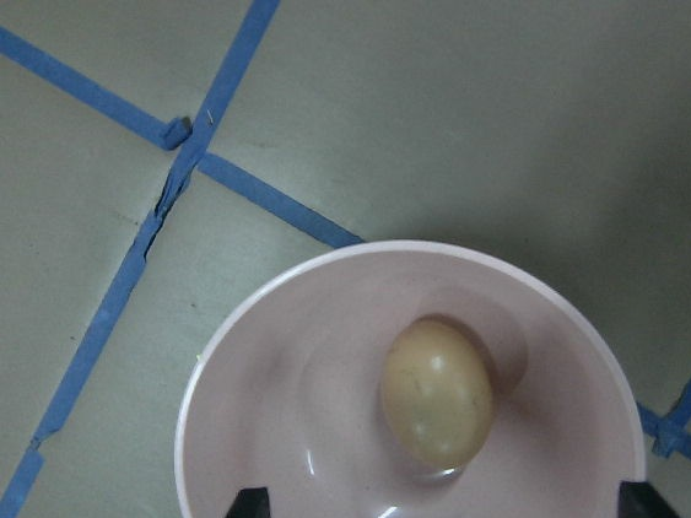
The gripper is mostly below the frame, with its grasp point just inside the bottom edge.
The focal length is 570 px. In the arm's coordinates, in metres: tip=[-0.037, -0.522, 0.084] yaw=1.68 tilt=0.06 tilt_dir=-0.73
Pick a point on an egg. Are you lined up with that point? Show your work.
Egg: at (437, 398)
Going straight down, the gripper lands at: (435, 434)
Error right in the image: about 0.000 m
Error up in the image: about 0.013 m
Image right, in the arm's axes = (cos(yaw), sin(yaw)) = (cos(1.68), sin(1.68)) = (-0.109, 0.994)
Image up, in the arm's axes = (-sin(yaw), cos(yaw)) = (-0.994, -0.109)
Move = error right * image right + error up * image up = 0.000 * (-0.109, 0.994) + 0.013 * (-0.994, -0.109) = (-0.013, -0.001) m
New position = tip + move = (-0.037, -0.522) + (-0.013, -0.001) = (-0.050, -0.523) m
Distance to move = sqrt((-0.013)^2 + (-0.001)^2) = 0.013 m
Lined up (within 0.02 m)? 0.013 < 0.02, so yes
